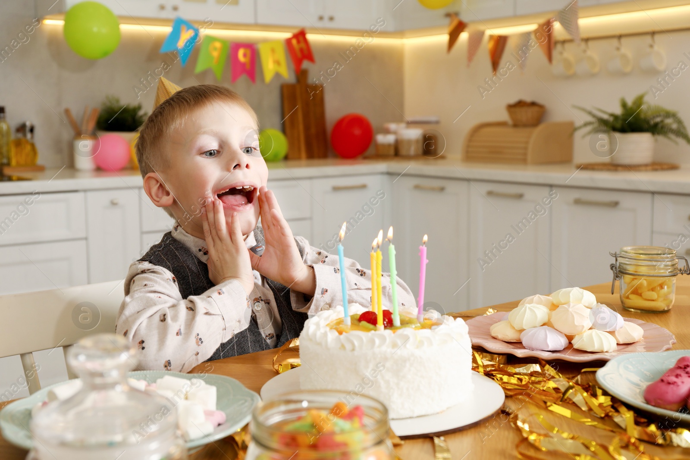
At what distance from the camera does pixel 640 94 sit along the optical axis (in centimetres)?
280

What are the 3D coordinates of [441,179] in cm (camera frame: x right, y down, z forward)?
(41, -22, 292)

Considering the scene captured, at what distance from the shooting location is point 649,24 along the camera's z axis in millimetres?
2748

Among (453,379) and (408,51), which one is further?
(408,51)

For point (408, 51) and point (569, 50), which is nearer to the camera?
point (569, 50)

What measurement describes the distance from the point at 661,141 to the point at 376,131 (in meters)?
1.54

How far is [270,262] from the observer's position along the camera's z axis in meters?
1.13

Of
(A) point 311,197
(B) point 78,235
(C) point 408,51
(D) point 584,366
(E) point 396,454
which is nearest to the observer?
(E) point 396,454

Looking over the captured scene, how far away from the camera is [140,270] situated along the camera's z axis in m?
1.04

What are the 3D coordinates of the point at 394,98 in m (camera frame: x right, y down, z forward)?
(0.28, -0.75, 3.90)

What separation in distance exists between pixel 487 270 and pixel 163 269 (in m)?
2.01

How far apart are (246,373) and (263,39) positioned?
9.17 ft

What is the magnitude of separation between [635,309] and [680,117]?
1928 millimetres

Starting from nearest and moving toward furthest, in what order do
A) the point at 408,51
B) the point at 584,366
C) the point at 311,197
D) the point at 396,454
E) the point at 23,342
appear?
the point at 396,454 → the point at 584,366 → the point at 23,342 → the point at 311,197 → the point at 408,51

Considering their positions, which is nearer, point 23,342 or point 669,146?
point 23,342

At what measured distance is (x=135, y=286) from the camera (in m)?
0.98

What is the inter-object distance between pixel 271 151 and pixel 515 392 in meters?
2.63

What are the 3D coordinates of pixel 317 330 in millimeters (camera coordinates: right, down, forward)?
(-29, 106, 726)

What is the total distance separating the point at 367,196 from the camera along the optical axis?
3.12 m

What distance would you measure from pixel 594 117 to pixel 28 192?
2.12 metres

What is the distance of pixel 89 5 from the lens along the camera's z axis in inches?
104

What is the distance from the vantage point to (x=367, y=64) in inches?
148

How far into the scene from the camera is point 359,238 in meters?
3.17
